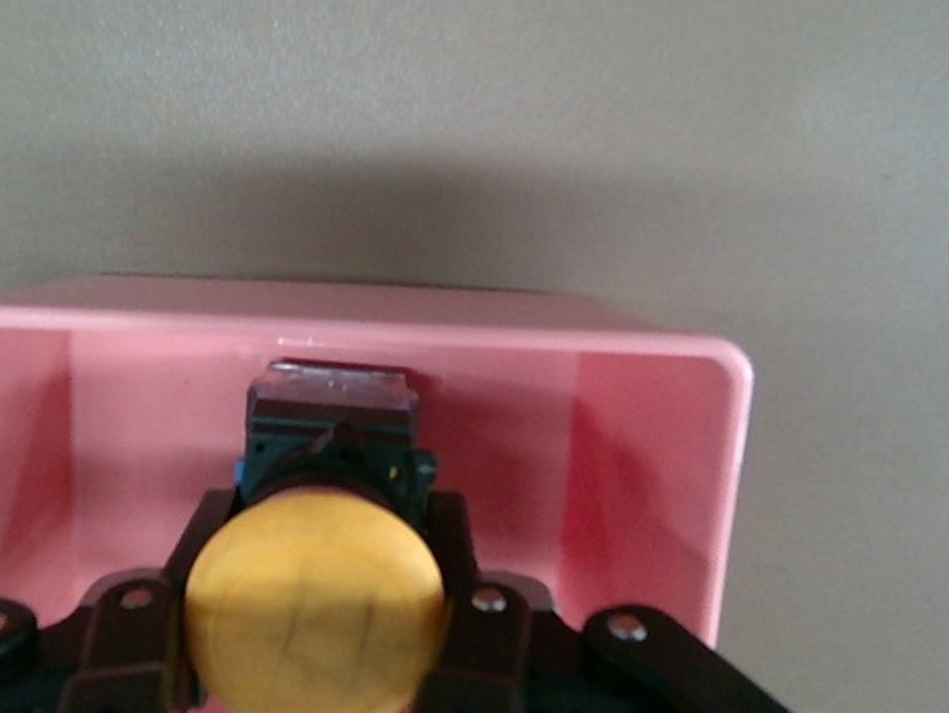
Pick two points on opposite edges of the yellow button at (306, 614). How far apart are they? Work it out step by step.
Real span: about 3.9 cm
Edges: (186, 614), (442, 614)
Span in the image = 442 - 186 = 256 px
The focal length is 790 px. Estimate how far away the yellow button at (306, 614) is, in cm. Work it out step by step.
Distance from the camera = focal length * real span / span in the image = 790 * 3.9 / 256 = 12.0 cm
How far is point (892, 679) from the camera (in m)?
0.223
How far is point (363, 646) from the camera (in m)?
0.116
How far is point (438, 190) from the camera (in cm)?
19.7
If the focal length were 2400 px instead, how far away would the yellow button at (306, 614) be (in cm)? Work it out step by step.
Distance from the camera = focal length * real span / span in the image = 2400 * 3.9 / 256 = 36.6 cm
